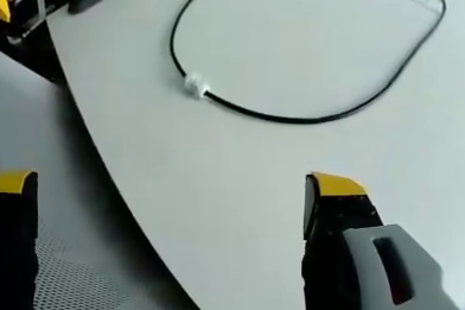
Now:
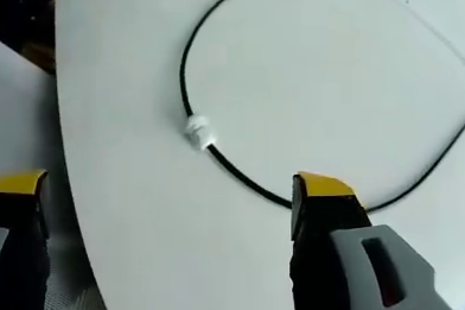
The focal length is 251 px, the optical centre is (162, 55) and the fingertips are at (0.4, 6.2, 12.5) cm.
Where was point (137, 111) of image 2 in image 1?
[142, 83]
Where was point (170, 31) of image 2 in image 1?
[155, 25]
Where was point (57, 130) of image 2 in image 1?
[75, 116]
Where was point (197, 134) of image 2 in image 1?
[194, 86]
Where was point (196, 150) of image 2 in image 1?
[196, 99]
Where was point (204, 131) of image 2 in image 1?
[198, 82]
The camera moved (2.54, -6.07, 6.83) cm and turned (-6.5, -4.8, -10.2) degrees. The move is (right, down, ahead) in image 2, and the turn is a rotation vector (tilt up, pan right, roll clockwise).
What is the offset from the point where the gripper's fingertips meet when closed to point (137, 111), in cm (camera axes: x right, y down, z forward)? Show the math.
Match in image 1: (142, 83)
Lens distortion: small
Corrected for the turn = (142, 83) rotated by (6.5, 4.8, 10.2) degrees = (161, 52)
Disparity in y = 52 - 111 = -59 px
Pixels from centre = 52 - 55 = -3 px
Depth = (focal length * move down - pixels from centre * move ahead) / disparity = (251 * (-6.07) - (-3) * 6.83) / (-59) = (-1523.57 - (-20.49)) / (-59) = -1503.08 / (-59) = 25.5 cm
Right of the camera ≈ -2.6 cm
Down from the camera ≈ 5.8 cm
Offset = (right, down, depth) - fingertips = (-2.6, 5.8, 25.5) - (0.4, 6.2, 12.5) = (-3.0, -0.4, 13.0) cm
If I closed now, would that point be between the fingertips? no
